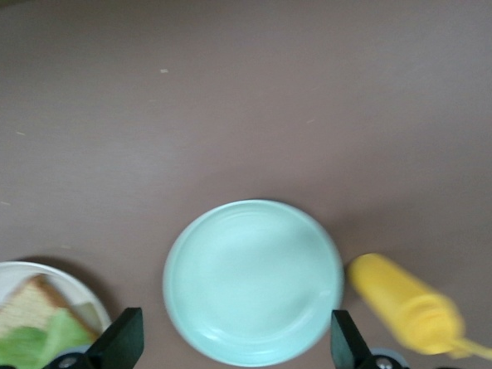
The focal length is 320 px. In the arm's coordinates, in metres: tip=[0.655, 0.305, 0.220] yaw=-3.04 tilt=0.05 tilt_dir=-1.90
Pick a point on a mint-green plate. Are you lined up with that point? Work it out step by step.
Mint-green plate: pixel (253, 271)
Where the gripper would land: (247, 237)
Offset right in the picture ≈ 0.006 m
Offset up in the picture ≈ -0.042 m
Picture right, in the arm's axes = (cos(yaw), sin(yaw)) = (cos(-3.04), sin(-3.04)) = (-0.995, -0.101)
Picture up, in the arm's axes = (-sin(yaw), cos(yaw)) = (0.101, -0.995)
Move = offset right * picture right + offset up * picture up = 0.006 * (-0.995, -0.101) + (-0.042) * (0.101, -0.995) = (-0.010, 0.041) m
Target = tip + move = (0.655, 0.305) + (-0.010, 0.041) = (0.645, 0.346) m
Length of the move = sqrt((-0.010)^2 + 0.041^2) = 0.042 m
Lined up (within 0.02 m)? 0.042 >= 0.02, so no
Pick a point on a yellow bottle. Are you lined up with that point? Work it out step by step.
Yellow bottle: pixel (422, 318)
Where the gripper would land: (247, 237)
Offset right in the picture ≈ 0.139 m
Offset up in the picture ≈ -0.041 m
Picture right, in the arm's axes = (cos(yaw), sin(yaw)) = (cos(-3.04), sin(-3.04)) = (-0.995, -0.101)
Picture up, in the arm's axes = (-sin(yaw), cos(yaw)) = (0.101, -0.995)
Move = offset right * picture right + offset up * picture up = 0.139 * (-0.995, -0.101) + (-0.041) * (0.101, -0.995) = (-0.142, 0.027) m
Target = tip + move = (0.655, 0.305) + (-0.142, 0.027) = (0.513, 0.332) m
Length of the move = sqrt((-0.142)^2 + 0.027^2) = 0.145 m
Lined up (within 0.02 m)? 0.145 >= 0.02, so no
